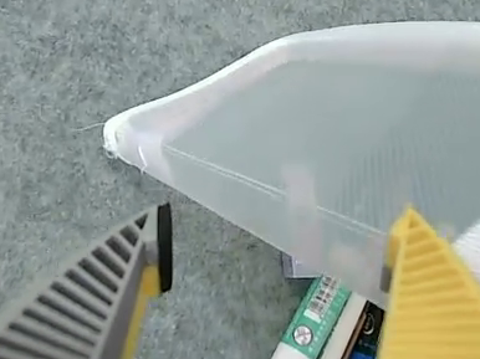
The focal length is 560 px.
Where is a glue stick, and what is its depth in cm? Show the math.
Position in the image: (297, 352)
Edges: (288, 326), (323, 345)
Apparent span = sqrt((323 - 288)^2 + (345 - 326)^2) = 40 px
True span ≈ 1.9 cm
Depth = focal length * true span / apparent span = 560 * 1.9 / 40 = 26.6 cm
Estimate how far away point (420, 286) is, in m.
0.096
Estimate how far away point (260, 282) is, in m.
0.299
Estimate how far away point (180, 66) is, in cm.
31.3
